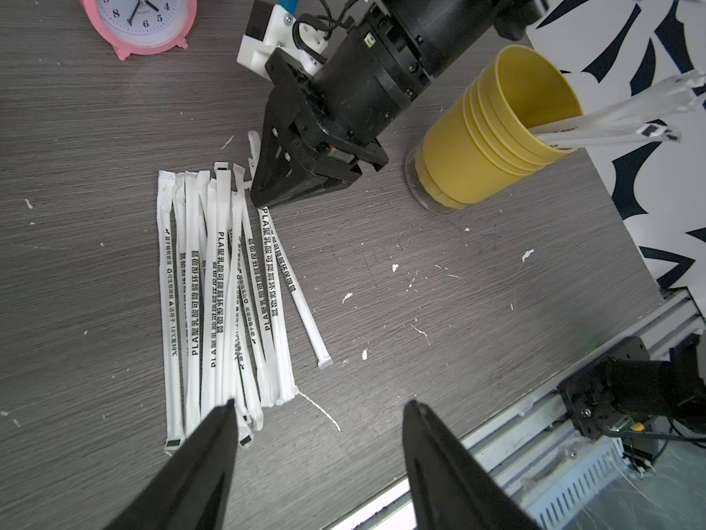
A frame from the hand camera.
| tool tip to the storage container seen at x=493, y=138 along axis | 235mm |
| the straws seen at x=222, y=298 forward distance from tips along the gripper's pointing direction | 167mm |
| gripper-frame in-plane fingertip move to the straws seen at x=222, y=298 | left: 87mm, then down: 72mm |
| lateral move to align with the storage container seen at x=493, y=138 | right: 170mm |
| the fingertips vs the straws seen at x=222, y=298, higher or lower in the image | lower |
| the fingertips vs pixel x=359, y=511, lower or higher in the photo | higher |
